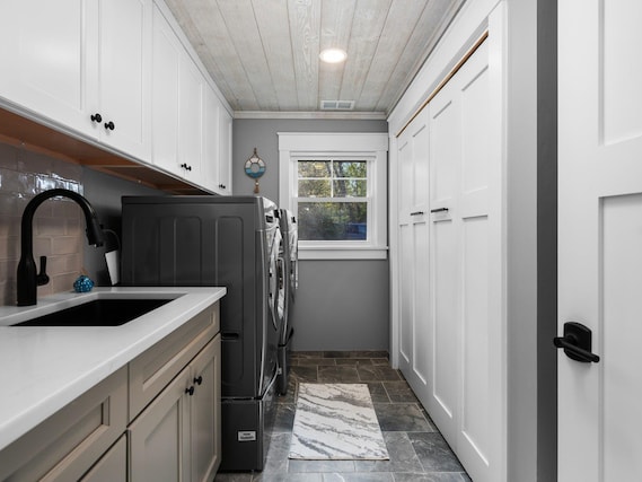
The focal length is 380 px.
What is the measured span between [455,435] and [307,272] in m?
2.04

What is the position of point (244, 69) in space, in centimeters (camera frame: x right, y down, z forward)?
(-55, -122, 271)

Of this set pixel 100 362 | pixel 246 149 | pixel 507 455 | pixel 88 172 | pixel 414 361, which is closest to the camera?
pixel 100 362

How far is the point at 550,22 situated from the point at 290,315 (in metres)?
2.42

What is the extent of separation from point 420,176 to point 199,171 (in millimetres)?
1539

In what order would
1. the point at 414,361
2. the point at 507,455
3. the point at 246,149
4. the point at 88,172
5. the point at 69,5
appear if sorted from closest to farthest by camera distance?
the point at 69,5 < the point at 507,455 < the point at 88,172 < the point at 414,361 < the point at 246,149

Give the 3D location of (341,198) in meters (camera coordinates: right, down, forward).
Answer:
(0.20, -0.43, 3.86)

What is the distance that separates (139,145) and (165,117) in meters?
0.36

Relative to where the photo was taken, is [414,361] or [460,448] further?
[414,361]

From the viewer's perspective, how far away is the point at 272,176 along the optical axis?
12.3ft

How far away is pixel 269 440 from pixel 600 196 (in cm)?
207

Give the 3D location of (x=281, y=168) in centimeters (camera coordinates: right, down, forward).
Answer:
(-39, -71, 373)

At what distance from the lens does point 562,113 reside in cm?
104

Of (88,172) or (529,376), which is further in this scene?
(88,172)

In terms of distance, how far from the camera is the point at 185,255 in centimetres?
193

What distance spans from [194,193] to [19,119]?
2.06 meters

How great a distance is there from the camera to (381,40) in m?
2.29

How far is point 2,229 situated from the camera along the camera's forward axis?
4.49 feet

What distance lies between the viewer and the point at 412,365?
2963 mm

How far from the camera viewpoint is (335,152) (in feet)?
12.4

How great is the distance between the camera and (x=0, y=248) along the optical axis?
1.36m

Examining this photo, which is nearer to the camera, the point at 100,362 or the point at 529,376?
the point at 100,362

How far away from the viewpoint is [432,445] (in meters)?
2.20
